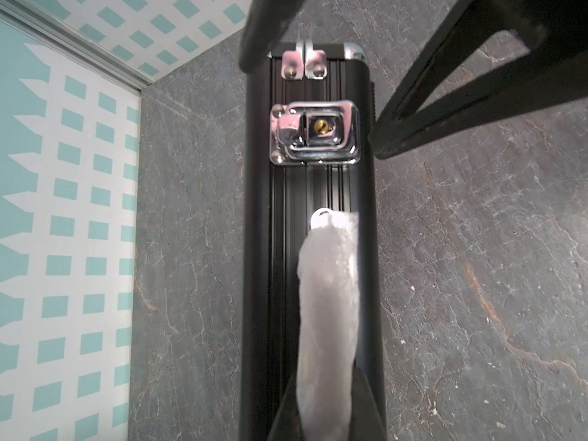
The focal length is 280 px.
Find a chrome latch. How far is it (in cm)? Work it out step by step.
Position in the image: (314, 129)
Endpoints: (270, 133), (358, 132)
Apparent size = √((358 - 270)² + (133 - 132)²) = 88 px
Physical size ≈ 4.0 cm
Distance from the camera = focal length × physical size / apparent size = 280 × 4.0 / 88 = 12.7 cm
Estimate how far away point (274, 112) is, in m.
0.128
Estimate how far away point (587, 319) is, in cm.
22.9
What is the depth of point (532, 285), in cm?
24.8
